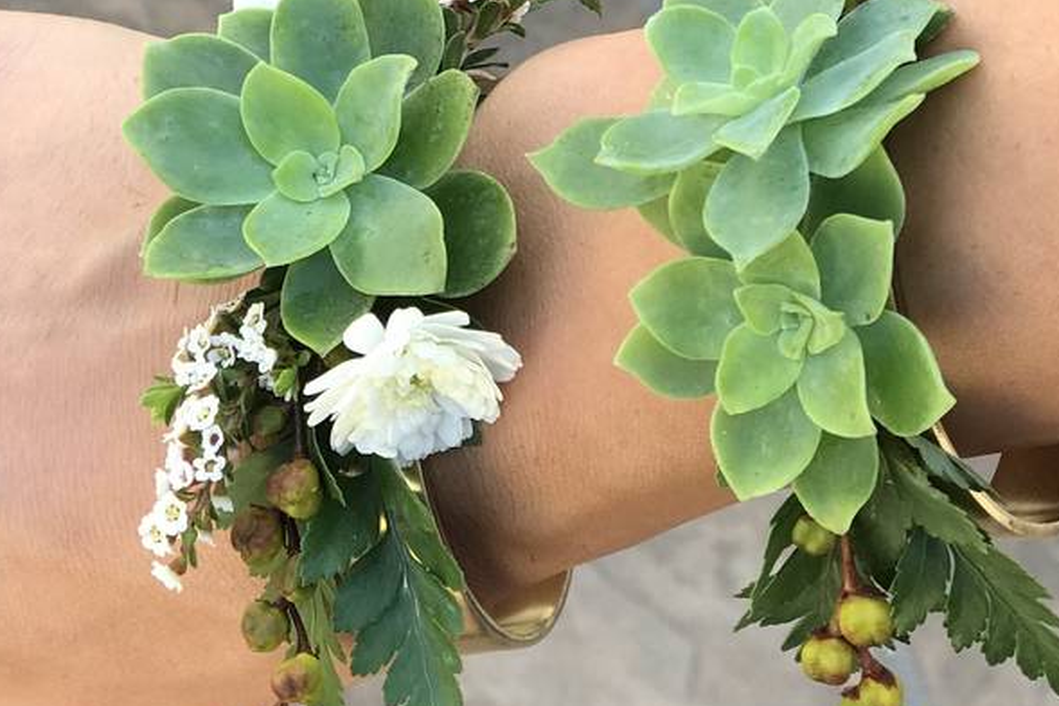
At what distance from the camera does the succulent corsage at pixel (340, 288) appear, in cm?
approx. 30.3 centimeters

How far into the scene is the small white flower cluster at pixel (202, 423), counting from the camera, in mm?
approx. 302 millimeters

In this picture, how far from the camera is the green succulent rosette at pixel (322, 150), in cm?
approx. 30.5 centimeters

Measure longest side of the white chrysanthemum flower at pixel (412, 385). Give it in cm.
approx. 3.2 centimeters

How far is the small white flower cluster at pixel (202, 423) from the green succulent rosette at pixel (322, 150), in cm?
approx. 4.4 centimeters

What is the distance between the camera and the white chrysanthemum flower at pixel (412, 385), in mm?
approx. 300 millimeters

